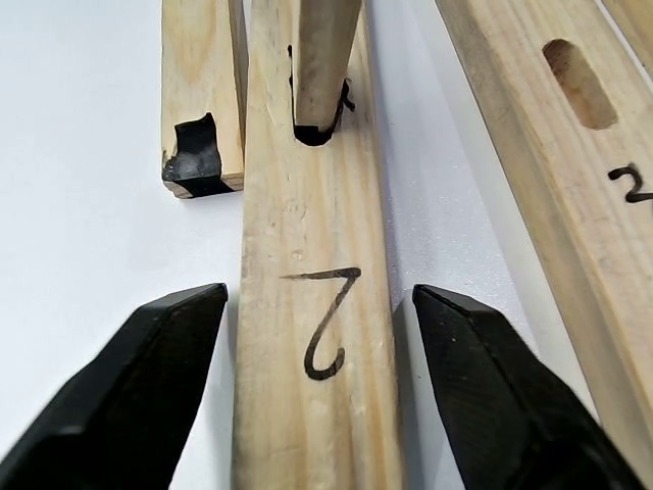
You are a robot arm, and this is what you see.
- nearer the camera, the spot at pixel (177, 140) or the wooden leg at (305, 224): wooden leg at (305, 224)
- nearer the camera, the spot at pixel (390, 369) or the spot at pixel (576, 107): spot at pixel (390, 369)
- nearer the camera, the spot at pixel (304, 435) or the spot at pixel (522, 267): spot at pixel (304, 435)
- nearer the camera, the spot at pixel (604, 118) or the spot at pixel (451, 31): spot at pixel (604, 118)
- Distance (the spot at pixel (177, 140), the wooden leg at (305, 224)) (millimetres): 63
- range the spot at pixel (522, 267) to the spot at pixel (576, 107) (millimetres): 60
